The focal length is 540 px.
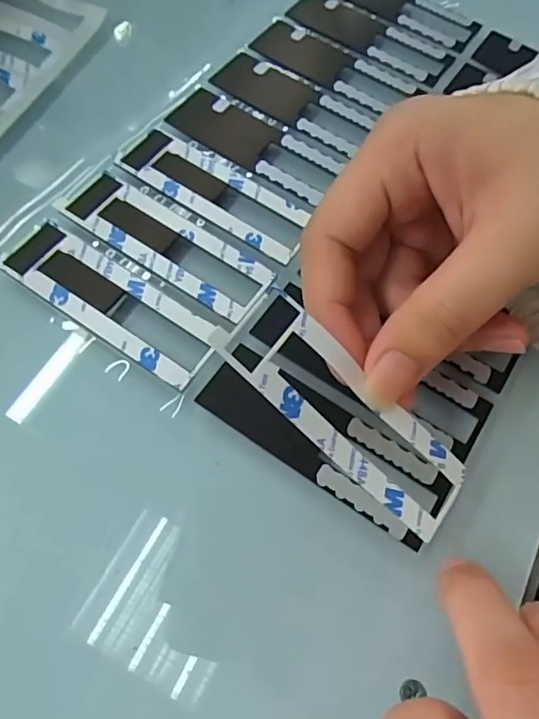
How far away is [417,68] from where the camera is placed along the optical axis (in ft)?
0.88

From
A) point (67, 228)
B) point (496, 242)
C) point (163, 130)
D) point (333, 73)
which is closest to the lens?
point (496, 242)

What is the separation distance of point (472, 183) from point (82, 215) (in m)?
0.15

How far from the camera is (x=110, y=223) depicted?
0.21m

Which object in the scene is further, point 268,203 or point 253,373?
point 268,203

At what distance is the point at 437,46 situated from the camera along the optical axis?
0.28 meters

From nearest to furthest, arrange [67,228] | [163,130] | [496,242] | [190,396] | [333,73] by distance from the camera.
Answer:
1. [496,242]
2. [190,396]
3. [67,228]
4. [163,130]
5. [333,73]

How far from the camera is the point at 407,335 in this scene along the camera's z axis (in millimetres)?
154

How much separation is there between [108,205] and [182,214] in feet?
0.10

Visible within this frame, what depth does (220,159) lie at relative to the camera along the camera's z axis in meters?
0.23

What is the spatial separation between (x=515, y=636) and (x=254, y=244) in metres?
0.16

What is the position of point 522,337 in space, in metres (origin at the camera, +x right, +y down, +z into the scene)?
(0.078, -0.007, 0.167)

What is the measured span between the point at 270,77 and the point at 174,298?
0.13 m

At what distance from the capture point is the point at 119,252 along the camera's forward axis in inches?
8.24

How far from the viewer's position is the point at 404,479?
7.08 inches

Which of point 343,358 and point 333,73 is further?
point 333,73

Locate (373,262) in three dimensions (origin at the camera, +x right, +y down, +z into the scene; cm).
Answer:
(3.4, -3.2, 17.9)

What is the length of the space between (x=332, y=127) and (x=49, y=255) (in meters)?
0.14

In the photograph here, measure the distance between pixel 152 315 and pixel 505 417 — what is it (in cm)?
13.7

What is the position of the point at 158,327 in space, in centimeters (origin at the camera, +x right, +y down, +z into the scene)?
(-4.0, -1.1, 19.6)

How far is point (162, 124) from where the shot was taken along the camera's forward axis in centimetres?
23.9

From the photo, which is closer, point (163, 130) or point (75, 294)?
point (75, 294)

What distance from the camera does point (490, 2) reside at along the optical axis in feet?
1.57
